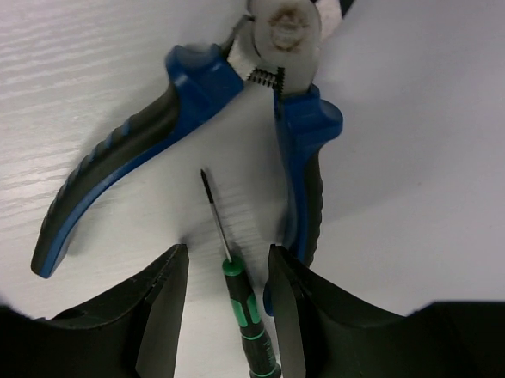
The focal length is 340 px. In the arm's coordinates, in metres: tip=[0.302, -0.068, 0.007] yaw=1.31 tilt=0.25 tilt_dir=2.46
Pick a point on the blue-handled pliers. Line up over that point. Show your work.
Blue-handled pliers: at (270, 49)
Where the gripper would land: (226, 247)
Offset right in the image ≈ 0.012 m
Offset up in the image ≈ 0.085 m
Image right, in the arm's axes = (cos(yaw), sin(yaw)) = (cos(1.31), sin(1.31)) = (0.258, 0.966)
Image up, in the arm's axes = (-sin(yaw), cos(yaw)) = (-0.966, 0.258)
Move = offset right × image right + offset up × image up = 0.012 × (0.258, 0.966) + 0.085 × (-0.966, 0.258) = (-0.079, 0.034) m
New position = tip + move = (0.302, -0.068) + (-0.079, 0.034) = (0.223, -0.034) m
Length of the move = √((-0.079)² + 0.034²) = 0.086 m
Lined up before moving (within 0.02 m)? 0.086 ≥ 0.02, so no
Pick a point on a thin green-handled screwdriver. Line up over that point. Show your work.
Thin green-handled screwdriver: at (265, 371)
Where the gripper would land: (226, 247)
Offset right in the image ≈ 0.020 m
Offset up in the image ≈ -0.087 m
Image right, in the arm's axes = (cos(yaw), sin(yaw)) = (cos(1.31), sin(1.31)) = (0.258, 0.966)
Image up, in the arm's axes = (-sin(yaw), cos(yaw)) = (-0.966, 0.258)
Move = offset right × image right + offset up × image up = 0.020 × (0.258, 0.966) + (-0.087) × (-0.966, 0.258) = (0.089, -0.003) m
New position = tip + move = (0.302, -0.068) + (0.089, -0.003) = (0.391, -0.071) m
Length of the move = √(0.089² + (-0.003)²) = 0.089 m
Lined up before moving (within 0.02 m)? 0.089 ≥ 0.02, so no
